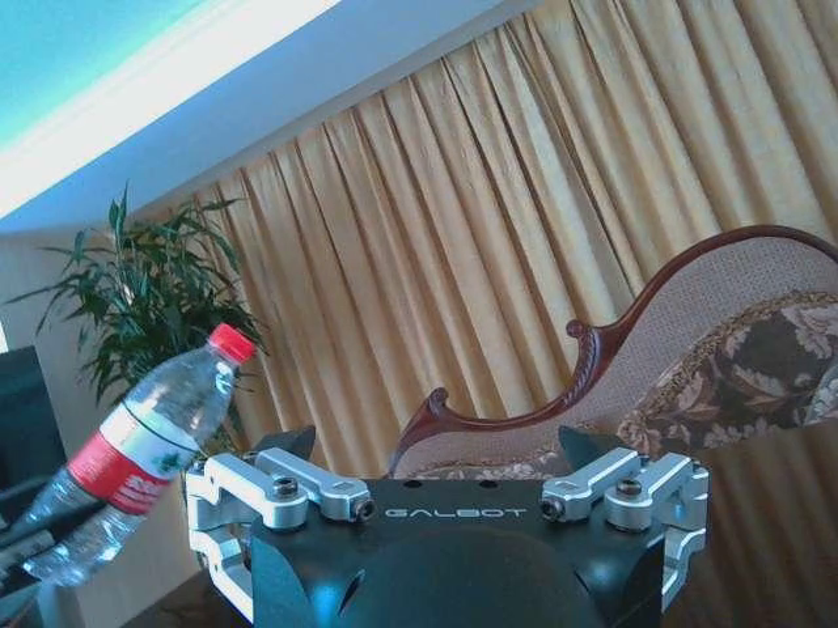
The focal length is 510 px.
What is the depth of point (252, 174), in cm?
276.6
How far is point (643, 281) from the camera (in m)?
2.134
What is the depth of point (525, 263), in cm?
230.1
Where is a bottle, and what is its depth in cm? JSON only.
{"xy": [132, 453], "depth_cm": 35.2}
